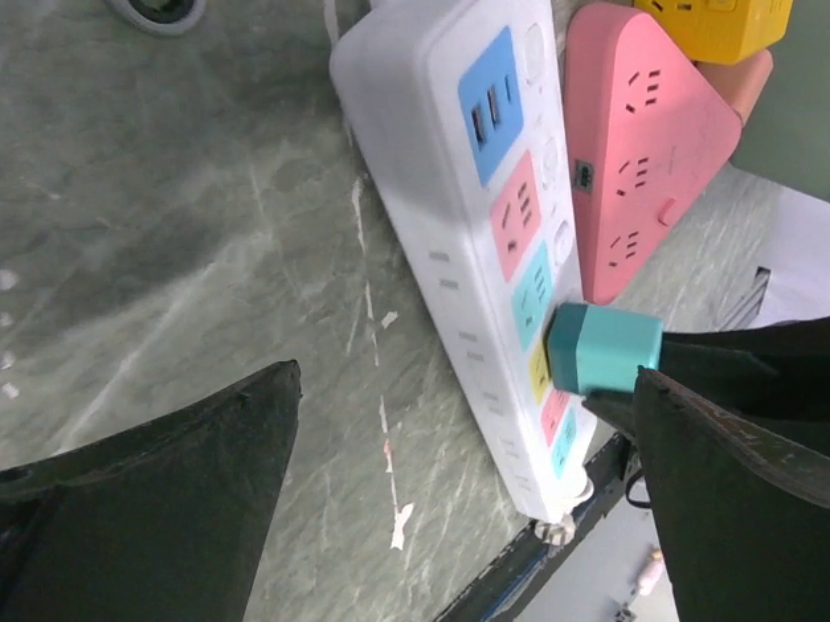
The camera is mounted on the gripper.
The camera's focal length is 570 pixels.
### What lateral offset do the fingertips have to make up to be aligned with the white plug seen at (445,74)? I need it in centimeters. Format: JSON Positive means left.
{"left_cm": 0.6}

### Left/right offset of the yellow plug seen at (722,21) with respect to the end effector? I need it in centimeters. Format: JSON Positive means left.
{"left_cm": -11.1}

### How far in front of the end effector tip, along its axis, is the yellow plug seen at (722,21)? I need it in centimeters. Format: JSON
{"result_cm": 18.6}

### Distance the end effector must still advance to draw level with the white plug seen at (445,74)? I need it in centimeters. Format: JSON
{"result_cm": 6.0}

